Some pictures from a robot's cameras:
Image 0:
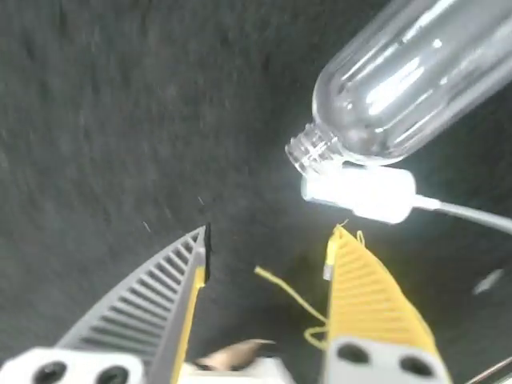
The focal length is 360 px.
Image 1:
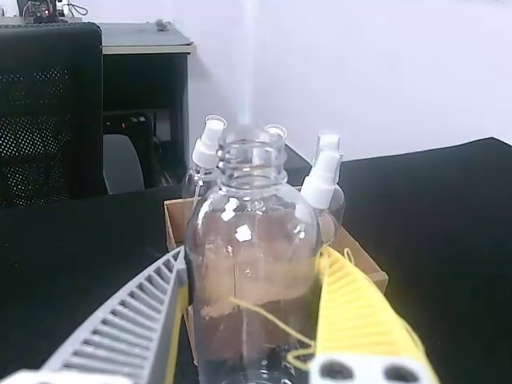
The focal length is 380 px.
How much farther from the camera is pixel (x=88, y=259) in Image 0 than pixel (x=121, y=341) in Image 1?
9.7cm
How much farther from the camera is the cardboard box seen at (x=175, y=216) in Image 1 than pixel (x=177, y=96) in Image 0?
22.5cm
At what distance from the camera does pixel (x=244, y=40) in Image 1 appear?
164.2cm
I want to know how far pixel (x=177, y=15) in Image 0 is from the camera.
13.1cm
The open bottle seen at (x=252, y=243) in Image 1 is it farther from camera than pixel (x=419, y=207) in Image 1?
No
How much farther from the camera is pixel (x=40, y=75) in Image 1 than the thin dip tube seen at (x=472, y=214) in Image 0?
28.2cm
